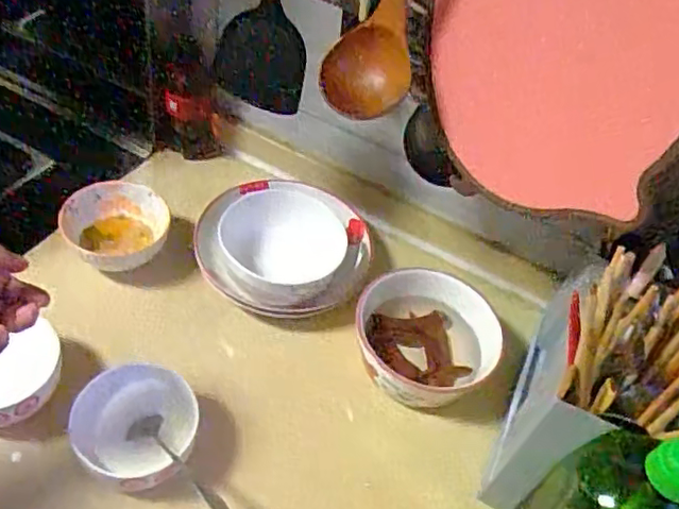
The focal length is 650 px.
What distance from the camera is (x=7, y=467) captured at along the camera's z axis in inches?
21.64

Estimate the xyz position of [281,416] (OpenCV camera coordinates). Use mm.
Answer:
(-58, 159, 642)

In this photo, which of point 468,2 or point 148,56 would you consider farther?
point 148,56

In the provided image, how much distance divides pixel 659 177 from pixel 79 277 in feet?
1.784

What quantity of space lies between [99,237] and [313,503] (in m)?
0.369

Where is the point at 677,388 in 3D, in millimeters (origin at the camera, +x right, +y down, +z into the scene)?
(240, 95, 467)

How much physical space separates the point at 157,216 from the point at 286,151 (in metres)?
0.187

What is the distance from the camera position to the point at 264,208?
0.705m

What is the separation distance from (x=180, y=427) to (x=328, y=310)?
0.683 feet

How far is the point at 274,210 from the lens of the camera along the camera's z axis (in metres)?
0.707

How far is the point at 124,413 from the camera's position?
566 millimetres

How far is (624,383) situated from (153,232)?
0.508 meters

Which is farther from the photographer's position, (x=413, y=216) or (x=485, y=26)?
(x=413, y=216)

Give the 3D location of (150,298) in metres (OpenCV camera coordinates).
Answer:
(-0.203, 0.047, 0.690)

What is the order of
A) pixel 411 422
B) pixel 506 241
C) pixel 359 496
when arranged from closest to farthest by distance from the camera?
1. pixel 359 496
2. pixel 411 422
3. pixel 506 241

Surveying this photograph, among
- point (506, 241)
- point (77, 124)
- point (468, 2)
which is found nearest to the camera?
point (468, 2)

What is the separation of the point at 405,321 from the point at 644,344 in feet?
0.905

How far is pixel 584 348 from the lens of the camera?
1.565ft

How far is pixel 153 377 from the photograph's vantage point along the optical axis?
0.587m

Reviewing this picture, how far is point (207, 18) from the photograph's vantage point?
0.671 m

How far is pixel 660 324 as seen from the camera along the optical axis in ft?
1.523

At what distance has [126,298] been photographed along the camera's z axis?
0.684 m
